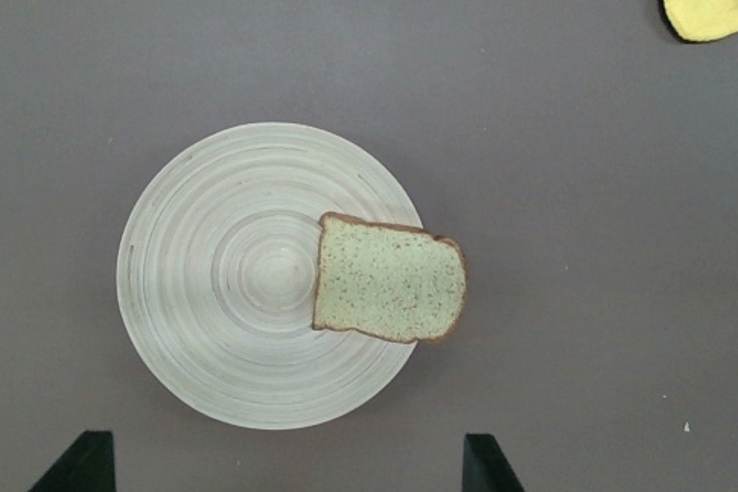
The fingertips would draw level with the plate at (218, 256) after a forward move of 41.6 centimeters.
To be level with the bread, the gripper must still advance 38.5 centimeters.
The left/right displacement of the plate relative to the tool tip is 9.9 centimeters to the left.
